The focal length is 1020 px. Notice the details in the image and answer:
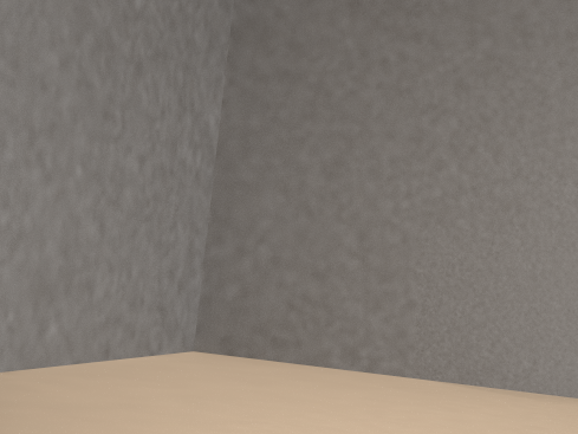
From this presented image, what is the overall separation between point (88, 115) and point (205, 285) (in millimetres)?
1741

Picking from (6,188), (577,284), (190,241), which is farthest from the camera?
(190,241)

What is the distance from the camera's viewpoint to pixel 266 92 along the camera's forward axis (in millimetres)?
6257

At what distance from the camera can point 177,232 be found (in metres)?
5.92

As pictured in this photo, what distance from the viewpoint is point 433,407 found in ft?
15.0

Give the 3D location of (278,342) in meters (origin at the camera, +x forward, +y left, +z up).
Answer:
(6.11, 0.06, -0.71)

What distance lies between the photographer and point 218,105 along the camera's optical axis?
248 inches

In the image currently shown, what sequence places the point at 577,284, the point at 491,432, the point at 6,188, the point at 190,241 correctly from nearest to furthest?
the point at 491,432 → the point at 6,188 → the point at 577,284 → the point at 190,241

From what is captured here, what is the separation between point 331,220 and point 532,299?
4.02 feet

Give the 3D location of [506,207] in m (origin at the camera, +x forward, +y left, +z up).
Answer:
(5.74, -1.22, 0.06)

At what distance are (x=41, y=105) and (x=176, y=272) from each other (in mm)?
1730

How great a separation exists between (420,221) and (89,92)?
2088 mm

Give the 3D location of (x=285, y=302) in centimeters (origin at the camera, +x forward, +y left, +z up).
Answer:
(611, 2, -48)

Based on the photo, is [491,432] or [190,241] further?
[190,241]

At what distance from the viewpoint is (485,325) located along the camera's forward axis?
574cm

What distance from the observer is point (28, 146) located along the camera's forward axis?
4.42m

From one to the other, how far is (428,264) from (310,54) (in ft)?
4.75

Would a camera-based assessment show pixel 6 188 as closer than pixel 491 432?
No

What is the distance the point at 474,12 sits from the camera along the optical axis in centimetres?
588

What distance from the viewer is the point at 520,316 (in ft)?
18.6

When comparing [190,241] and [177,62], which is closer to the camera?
[177,62]

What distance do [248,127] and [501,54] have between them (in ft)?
5.24

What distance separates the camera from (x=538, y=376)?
18.5 ft
